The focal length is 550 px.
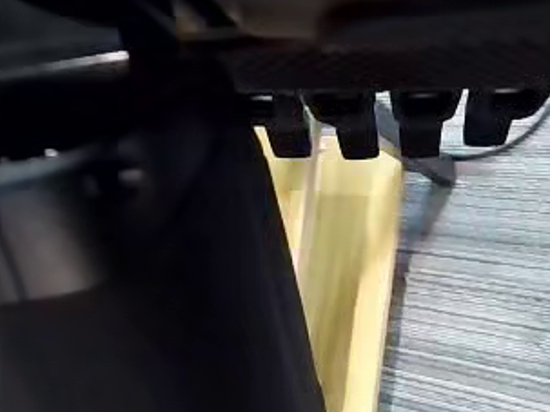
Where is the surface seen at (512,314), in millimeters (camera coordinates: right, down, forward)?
(241, 111, 524)

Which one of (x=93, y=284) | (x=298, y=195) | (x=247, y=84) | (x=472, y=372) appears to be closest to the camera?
(x=93, y=284)

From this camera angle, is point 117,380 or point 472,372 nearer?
point 117,380

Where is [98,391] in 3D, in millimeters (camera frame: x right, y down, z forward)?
(-16, 17, 54)

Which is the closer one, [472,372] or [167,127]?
[167,127]

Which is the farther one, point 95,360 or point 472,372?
point 472,372

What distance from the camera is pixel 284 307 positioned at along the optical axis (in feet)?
0.22

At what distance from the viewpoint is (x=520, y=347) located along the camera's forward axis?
0.52 m

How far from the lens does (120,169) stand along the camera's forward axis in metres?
0.05

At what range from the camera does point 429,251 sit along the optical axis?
0.58 meters

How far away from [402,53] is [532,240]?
0.53 m

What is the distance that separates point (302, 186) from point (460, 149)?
291 millimetres

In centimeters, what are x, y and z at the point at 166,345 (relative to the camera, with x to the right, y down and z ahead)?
(-1.0, 1.4, 5.5)

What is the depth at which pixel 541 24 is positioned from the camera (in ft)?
0.18

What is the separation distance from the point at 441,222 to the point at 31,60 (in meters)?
0.56

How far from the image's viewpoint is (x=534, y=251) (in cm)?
52.1

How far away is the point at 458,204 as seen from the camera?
56.8cm

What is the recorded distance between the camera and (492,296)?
21.14 inches

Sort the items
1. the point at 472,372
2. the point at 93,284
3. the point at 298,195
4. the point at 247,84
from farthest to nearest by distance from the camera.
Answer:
the point at 472,372 > the point at 298,195 > the point at 247,84 > the point at 93,284

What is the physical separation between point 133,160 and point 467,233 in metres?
0.55

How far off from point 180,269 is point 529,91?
72mm

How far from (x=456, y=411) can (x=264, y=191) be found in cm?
55.4

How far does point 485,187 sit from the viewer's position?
554 mm
